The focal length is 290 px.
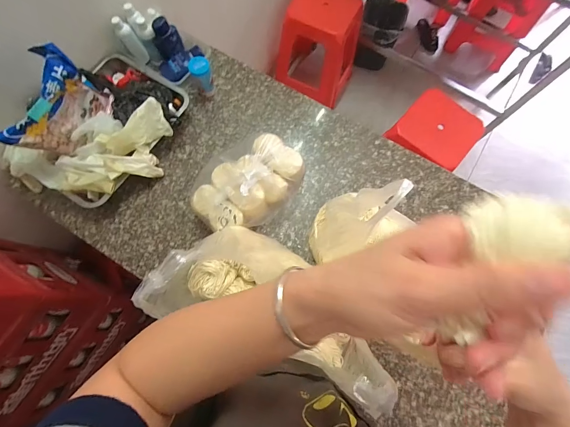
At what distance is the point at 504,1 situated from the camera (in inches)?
60.55

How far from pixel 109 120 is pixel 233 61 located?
36.1 cm

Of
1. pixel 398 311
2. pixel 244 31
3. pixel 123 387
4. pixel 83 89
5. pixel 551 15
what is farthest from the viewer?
pixel 551 15

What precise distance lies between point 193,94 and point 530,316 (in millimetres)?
817

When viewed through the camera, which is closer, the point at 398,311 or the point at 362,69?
the point at 398,311

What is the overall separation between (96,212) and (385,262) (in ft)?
2.358

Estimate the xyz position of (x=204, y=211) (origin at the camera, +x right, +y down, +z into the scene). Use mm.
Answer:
(-165, -4, 604)

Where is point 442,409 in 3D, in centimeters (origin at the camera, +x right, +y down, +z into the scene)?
(30.9, 38.4, 57.5)

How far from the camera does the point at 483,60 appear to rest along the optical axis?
1.674 m

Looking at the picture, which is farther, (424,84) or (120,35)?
(424,84)

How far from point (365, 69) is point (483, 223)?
5.982 feet

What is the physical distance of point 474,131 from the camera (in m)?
1.077

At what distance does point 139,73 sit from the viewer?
735 mm

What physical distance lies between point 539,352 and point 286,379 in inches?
10.47

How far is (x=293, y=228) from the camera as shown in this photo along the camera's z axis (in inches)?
26.58

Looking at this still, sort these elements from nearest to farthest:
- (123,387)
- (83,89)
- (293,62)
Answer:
(123,387), (83,89), (293,62)

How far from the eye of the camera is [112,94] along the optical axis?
0.719 meters

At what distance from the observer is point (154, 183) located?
2.291 ft

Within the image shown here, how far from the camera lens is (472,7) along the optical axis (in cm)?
164.6

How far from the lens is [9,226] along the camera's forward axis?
826 millimetres

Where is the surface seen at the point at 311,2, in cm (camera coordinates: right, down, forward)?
(11.2, -87.5, 121.2)

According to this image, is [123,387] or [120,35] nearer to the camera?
[123,387]

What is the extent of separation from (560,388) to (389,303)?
0.616 feet
